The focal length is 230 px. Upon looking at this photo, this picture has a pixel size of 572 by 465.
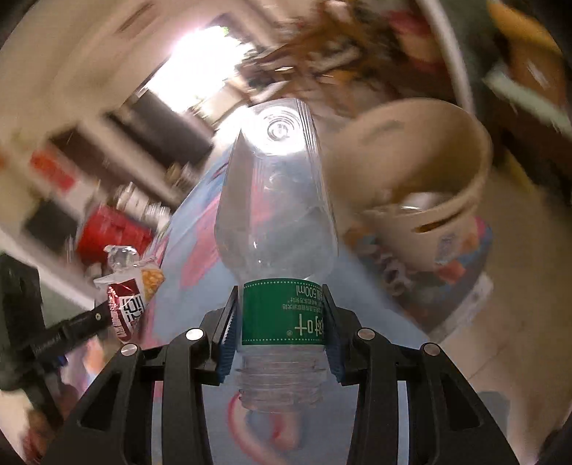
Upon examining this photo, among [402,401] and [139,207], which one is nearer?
[402,401]

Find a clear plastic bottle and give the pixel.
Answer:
[278,212]

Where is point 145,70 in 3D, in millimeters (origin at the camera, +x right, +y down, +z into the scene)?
(-2801, -3296, 2976)

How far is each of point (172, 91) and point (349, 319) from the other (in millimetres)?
5723

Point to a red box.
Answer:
(111, 231)

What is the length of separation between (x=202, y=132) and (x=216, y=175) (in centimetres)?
411.7

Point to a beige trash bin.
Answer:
(415, 176)

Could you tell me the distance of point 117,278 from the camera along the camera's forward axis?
0.141 m

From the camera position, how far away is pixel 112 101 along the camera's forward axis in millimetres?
2724

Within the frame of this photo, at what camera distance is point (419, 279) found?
328 mm

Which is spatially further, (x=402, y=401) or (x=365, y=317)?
(x=365, y=317)

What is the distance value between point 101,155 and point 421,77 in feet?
11.684

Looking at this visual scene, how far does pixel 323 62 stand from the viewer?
137.2 centimetres

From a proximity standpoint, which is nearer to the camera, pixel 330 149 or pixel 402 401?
pixel 402 401

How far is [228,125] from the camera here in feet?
13.191

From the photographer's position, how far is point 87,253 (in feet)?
3.509

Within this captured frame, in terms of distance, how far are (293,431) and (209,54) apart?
229.55 inches

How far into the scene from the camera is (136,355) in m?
0.058

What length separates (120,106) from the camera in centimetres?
283.9

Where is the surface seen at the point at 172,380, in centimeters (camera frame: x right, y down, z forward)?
(-3.4, 4.4, 5.0)
